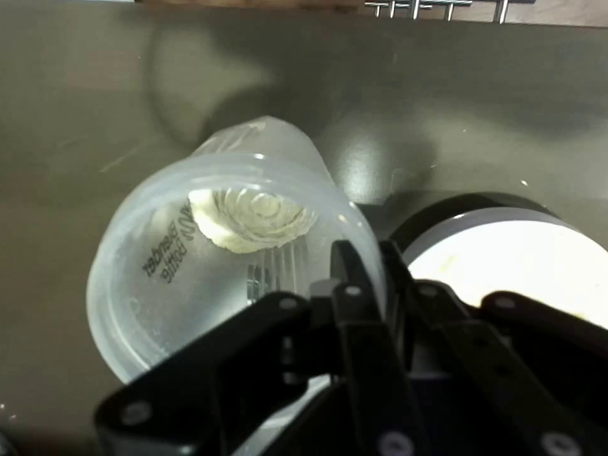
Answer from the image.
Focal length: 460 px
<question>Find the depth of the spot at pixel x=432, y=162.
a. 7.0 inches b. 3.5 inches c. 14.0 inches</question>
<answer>c.</answer>
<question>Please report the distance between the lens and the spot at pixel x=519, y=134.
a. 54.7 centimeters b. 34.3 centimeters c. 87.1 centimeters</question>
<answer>b.</answer>
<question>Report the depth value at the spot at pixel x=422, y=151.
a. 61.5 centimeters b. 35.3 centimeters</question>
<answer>b.</answer>
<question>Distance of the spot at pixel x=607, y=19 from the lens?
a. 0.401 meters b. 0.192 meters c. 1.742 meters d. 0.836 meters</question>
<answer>a.</answer>
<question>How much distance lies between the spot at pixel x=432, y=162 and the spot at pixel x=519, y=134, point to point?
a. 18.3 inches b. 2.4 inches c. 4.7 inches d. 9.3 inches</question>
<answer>b.</answer>
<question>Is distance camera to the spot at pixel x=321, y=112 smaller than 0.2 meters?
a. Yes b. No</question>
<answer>b.</answer>
